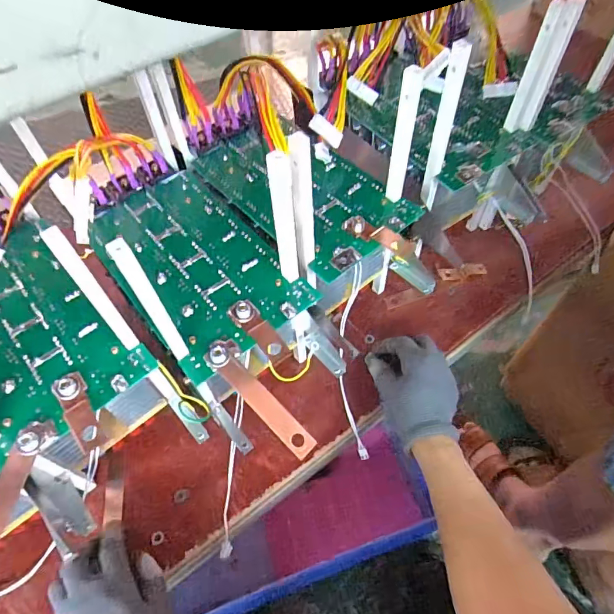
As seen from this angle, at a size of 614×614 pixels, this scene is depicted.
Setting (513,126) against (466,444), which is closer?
(513,126)

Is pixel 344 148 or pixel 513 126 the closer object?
pixel 513 126

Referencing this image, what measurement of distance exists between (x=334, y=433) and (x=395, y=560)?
16.41 inches

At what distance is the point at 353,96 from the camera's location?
52.4cm

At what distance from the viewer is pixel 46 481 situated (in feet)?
1.300

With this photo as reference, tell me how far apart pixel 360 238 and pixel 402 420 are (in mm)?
184

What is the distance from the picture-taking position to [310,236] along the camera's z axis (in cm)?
38.5

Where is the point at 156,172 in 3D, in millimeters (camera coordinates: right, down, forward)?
(-164, -146, 479)

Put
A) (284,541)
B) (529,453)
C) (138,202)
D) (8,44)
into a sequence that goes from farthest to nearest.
(529,453) > (284,541) > (138,202) > (8,44)

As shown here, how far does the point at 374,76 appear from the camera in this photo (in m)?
0.523

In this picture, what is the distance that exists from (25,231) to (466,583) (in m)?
0.513

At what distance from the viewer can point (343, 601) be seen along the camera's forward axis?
760mm

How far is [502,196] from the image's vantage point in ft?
1.878

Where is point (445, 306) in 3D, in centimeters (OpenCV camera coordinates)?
(18.4, 0.0, 58.7)

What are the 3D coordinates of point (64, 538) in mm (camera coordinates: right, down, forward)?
(-203, 194, 369)

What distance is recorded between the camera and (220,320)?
0.375 metres

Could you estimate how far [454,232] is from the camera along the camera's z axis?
0.659 metres

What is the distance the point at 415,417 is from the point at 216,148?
1.201 ft

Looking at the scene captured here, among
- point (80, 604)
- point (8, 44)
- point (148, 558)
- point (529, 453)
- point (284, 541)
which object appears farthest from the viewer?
point (529, 453)

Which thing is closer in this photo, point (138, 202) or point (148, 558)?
point (148, 558)

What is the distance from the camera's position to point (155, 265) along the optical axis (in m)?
0.415

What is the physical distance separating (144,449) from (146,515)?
67 mm

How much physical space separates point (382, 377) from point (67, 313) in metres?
0.313
